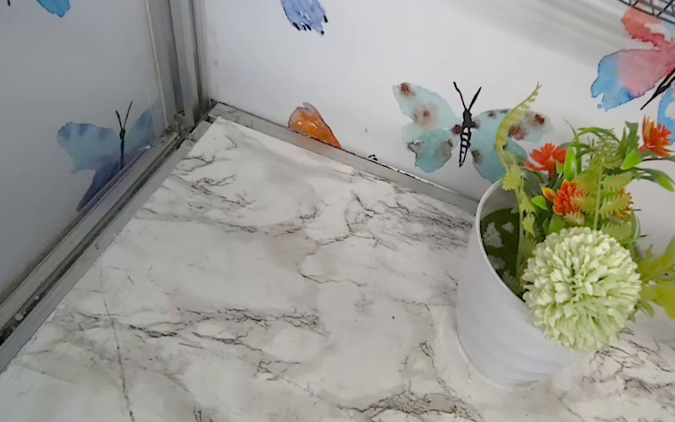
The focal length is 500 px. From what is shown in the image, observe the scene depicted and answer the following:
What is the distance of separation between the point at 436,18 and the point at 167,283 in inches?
11.38

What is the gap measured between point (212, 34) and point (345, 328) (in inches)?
11.70

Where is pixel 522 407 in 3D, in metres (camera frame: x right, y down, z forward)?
(0.145, 0.145, 0.369)

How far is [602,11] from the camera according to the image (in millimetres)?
364

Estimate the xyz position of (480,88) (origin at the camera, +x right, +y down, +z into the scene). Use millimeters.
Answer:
(132, -105, 448)

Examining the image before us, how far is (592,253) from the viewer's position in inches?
9.82

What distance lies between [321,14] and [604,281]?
33.2 centimetres

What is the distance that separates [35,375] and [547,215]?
0.334m

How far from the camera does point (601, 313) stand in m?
0.245

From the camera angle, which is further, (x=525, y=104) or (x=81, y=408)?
(x=525, y=104)

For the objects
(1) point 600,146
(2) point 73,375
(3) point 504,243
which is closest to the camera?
(1) point 600,146

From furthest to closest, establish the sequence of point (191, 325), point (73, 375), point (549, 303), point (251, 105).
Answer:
1. point (251, 105)
2. point (191, 325)
3. point (73, 375)
4. point (549, 303)

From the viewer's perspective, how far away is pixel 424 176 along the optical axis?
538 mm

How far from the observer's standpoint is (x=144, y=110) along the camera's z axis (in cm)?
52.6

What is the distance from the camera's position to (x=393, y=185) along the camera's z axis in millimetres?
500

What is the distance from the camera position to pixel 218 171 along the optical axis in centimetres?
49.0

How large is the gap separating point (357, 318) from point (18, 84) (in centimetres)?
27.6

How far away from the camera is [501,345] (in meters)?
0.331

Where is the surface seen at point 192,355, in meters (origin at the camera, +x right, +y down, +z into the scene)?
(-0.094, 0.094, 0.378)

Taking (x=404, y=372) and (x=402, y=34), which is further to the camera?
(x=402, y=34)

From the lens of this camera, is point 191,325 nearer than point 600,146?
No

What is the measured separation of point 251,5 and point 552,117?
288mm

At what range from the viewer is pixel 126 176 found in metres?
0.509
